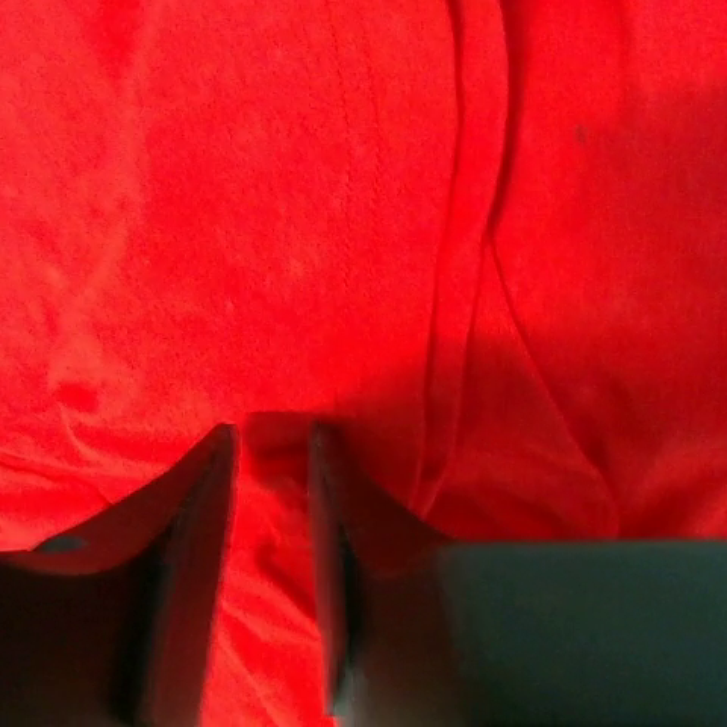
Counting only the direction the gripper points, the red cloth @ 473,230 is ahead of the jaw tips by 0.5 inches.
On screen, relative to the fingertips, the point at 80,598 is lower.
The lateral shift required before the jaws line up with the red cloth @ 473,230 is 1.6 inches right.
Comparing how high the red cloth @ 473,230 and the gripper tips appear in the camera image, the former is higher.
